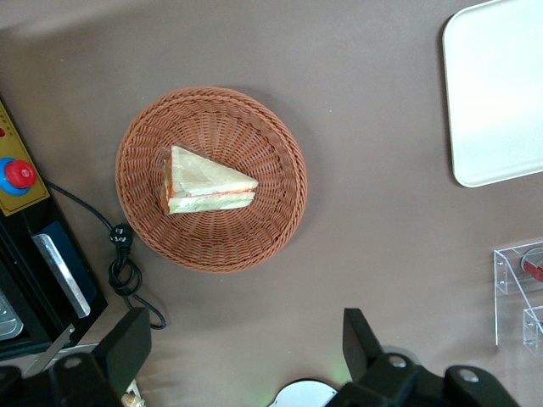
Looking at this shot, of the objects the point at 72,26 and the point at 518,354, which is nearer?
the point at 72,26

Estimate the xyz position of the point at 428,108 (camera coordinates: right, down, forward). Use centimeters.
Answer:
(23.7, -15.2, 50.4)

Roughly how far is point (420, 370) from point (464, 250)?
56.7cm

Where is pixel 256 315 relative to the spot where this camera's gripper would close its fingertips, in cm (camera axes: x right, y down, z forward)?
(-2.2, 15.9, 48.1)

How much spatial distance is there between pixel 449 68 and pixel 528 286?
16.96 inches

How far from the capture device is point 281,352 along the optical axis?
0.675 metres

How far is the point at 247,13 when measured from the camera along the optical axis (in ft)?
1.527

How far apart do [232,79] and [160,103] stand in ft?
0.374

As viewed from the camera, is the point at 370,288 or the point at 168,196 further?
the point at 370,288

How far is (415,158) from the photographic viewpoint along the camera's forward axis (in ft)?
1.742

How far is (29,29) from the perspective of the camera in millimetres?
479

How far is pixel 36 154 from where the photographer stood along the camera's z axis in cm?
54.1

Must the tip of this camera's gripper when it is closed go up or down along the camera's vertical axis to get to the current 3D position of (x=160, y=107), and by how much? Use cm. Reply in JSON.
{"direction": "up", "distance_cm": 19.3}

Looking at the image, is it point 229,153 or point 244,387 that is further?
point 244,387

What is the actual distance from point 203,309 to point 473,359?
55.8cm

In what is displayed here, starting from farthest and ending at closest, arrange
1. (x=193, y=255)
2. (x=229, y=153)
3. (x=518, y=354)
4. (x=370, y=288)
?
(x=518, y=354) > (x=370, y=288) > (x=193, y=255) > (x=229, y=153)

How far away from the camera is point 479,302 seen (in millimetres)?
623

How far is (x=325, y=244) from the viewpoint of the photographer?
0.588 metres

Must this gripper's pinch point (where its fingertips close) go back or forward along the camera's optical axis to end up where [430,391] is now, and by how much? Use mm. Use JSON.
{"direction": "back", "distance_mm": 65}

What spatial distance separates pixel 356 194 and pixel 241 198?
0.195 meters

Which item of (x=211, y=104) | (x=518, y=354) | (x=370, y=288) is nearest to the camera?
(x=211, y=104)

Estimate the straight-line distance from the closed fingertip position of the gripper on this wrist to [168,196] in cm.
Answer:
31.6

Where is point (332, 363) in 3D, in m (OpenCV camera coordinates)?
(0.121, 0.324, 0.682)

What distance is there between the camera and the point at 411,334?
2.140 feet

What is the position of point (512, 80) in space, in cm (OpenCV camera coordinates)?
(35.5, -18.9, 48.6)

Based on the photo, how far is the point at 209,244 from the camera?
0.570 m

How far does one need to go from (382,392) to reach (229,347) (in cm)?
64.1
